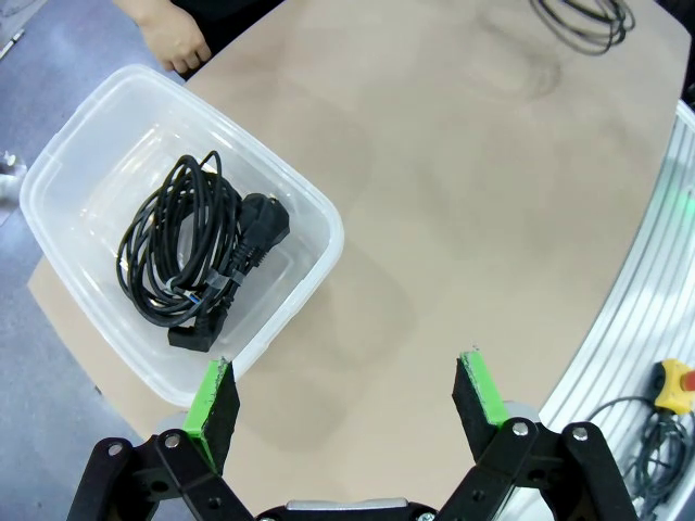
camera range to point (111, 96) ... 0.356 meters
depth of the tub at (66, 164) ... 0.360 meters
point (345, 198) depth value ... 0.431 meters
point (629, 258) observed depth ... 0.556 meters
